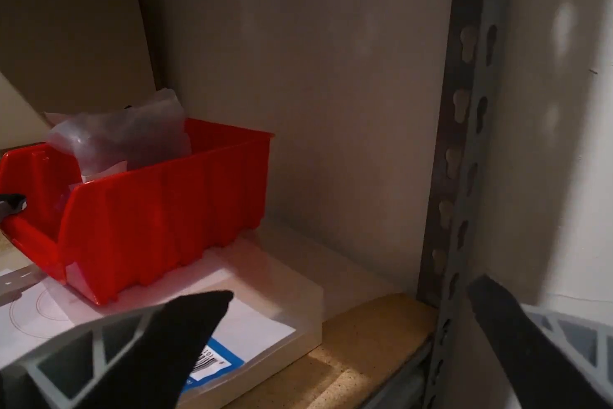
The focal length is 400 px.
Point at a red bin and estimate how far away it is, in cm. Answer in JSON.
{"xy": [108, 235], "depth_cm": 19.8}
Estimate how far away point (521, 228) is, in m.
0.26
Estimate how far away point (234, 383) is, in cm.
21.0
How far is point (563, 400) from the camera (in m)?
0.07
